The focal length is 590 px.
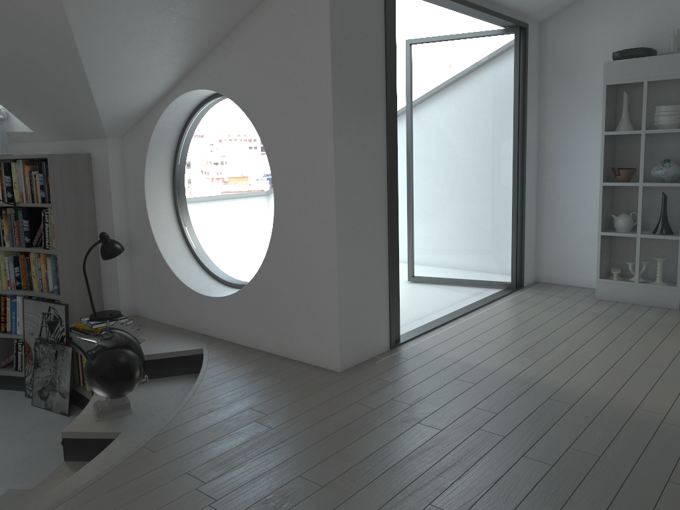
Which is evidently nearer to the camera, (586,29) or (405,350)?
(405,350)

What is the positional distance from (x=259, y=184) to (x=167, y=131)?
2835 cm

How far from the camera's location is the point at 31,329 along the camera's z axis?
4955mm

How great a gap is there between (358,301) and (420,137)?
24104 millimetres

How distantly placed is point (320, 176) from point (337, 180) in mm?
112

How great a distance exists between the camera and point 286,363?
3713 mm

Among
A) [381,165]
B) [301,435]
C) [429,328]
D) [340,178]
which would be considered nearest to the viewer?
[301,435]

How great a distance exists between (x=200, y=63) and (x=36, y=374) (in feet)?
9.58

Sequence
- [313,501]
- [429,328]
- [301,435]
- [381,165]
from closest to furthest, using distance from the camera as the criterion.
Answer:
[313,501] < [301,435] < [381,165] < [429,328]

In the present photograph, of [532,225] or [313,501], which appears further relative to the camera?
[532,225]

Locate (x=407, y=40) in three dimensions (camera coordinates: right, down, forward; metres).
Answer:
(0.64, -1.87, 5.59)

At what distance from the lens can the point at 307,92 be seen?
11.2 feet

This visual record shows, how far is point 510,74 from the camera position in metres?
25.9

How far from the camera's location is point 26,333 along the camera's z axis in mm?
4995

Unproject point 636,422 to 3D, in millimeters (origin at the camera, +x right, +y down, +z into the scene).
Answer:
(1407, 879, 2792)

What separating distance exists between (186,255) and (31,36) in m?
1.94

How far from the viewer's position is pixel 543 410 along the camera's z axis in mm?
2946

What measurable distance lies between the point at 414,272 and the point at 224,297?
23020 mm

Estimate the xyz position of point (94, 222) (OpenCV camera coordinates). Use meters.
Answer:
(-2.05, -0.13, 4.92)

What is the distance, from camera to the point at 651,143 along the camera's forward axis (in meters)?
24.1

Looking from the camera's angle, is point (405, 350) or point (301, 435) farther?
point (405, 350)

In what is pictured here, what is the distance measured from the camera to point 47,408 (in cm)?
477

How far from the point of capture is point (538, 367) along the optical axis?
11.6 feet
